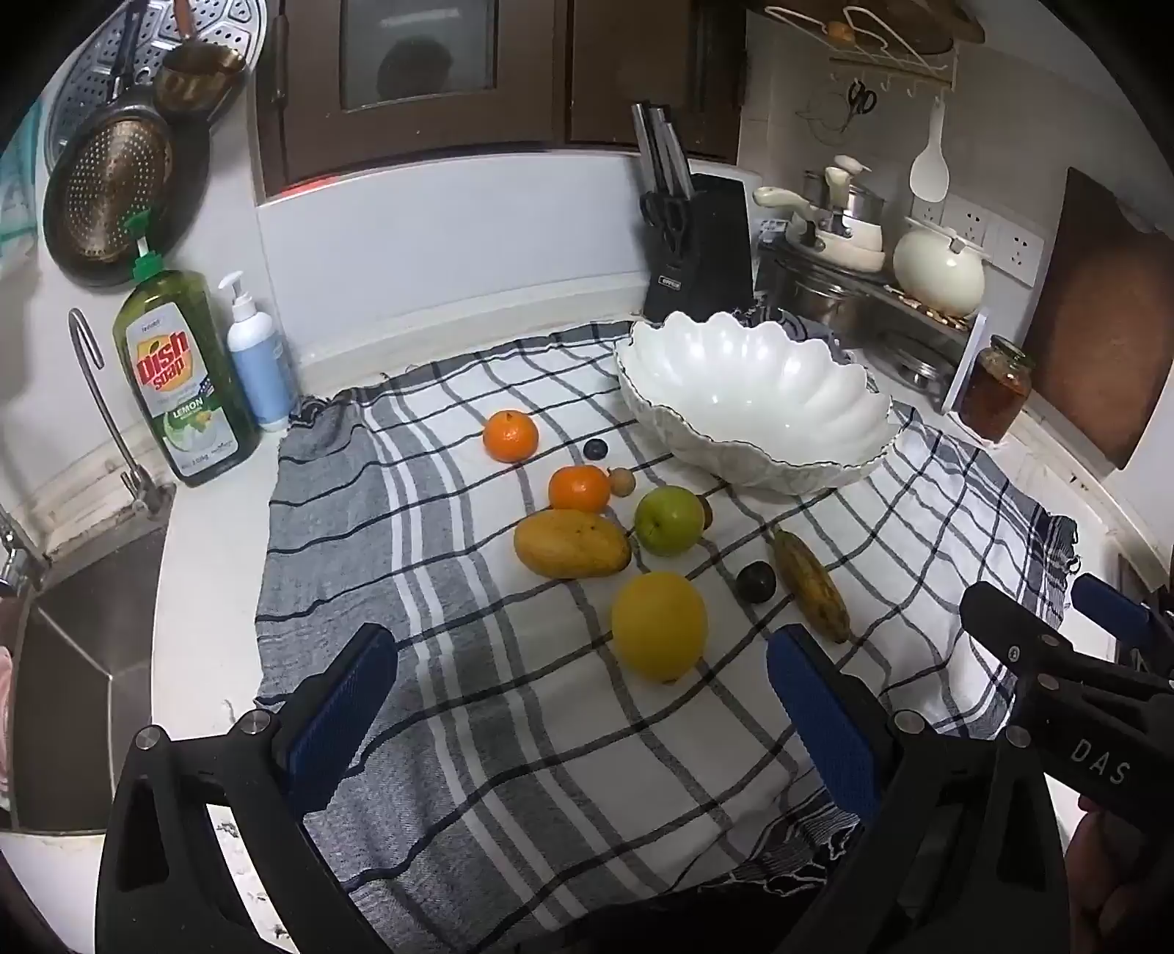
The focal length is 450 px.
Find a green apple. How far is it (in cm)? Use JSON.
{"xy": [670, 514], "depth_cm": 29.6}
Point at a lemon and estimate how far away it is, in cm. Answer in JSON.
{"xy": [658, 614], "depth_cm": 23.3}
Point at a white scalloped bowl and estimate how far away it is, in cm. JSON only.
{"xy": [752, 405], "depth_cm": 46.6}
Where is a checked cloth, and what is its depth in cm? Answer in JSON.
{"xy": [523, 787], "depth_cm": 20.2}
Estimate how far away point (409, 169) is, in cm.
38.2
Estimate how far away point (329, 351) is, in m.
0.469
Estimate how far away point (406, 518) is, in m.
0.339
